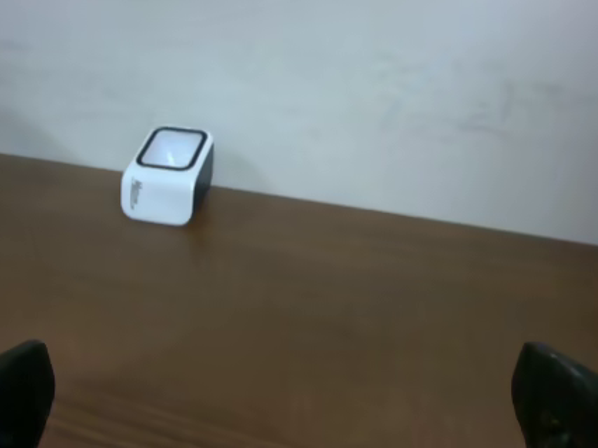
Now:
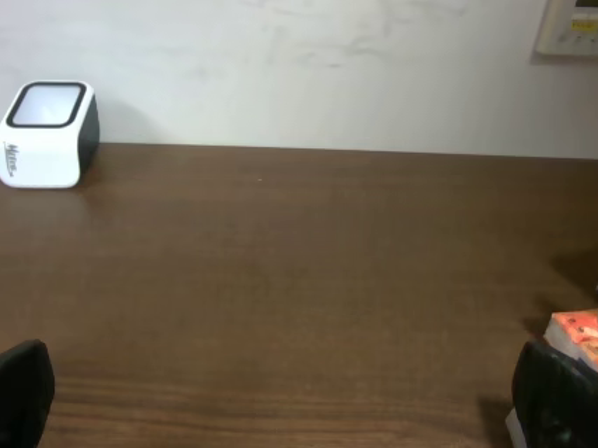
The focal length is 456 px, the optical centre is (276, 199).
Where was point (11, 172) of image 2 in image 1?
[133, 206]
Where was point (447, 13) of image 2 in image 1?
[572, 98]
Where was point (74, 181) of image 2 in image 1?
[186, 220]
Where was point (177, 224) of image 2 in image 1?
[278, 277]
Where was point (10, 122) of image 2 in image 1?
[139, 160]
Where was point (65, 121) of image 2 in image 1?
[185, 165]
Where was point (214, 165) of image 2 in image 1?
[316, 222]
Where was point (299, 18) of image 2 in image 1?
[416, 91]
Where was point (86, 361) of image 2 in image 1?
[190, 401]
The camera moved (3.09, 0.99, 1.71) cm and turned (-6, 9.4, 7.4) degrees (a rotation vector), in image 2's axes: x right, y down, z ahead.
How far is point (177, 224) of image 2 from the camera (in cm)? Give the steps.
Same point in image 1: (278, 277)
Lens distortion: small
Without the rotation = (278, 277) rotated by (6, -9.4, -7.4) degrees = (210, 233)
Disparity in x = 210 - 177 = 33 px
Pixels from centre = 210 - 276 = -66 px
Depth = (focal length * move right - pixels from centre * move ahead) / disparity = (456 * 3.09 - (-66) * 1.71) / 33 = (1409.04 - (-112.86)) / 33 = 1521.9 / 33 = 46.1 cm
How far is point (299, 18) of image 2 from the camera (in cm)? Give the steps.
Same point in image 1: (416, 91)
Lens distortion: small
Without the rotation = (416, 91) rotated by (6, -9.4, -7.4) degrees = (323, 31)
Disparity in x = 323 - 299 = 24 px
Pixels from centre = 323 - 276 = 47 px
Depth = (focal length * move right - pixels from centre * move ahead) / disparity = (456 * 3.09 - 47 * 1.71) / 24 = (1409.04 - 80.37) / 24 = 1328.67 / 24 = 55.4 cm
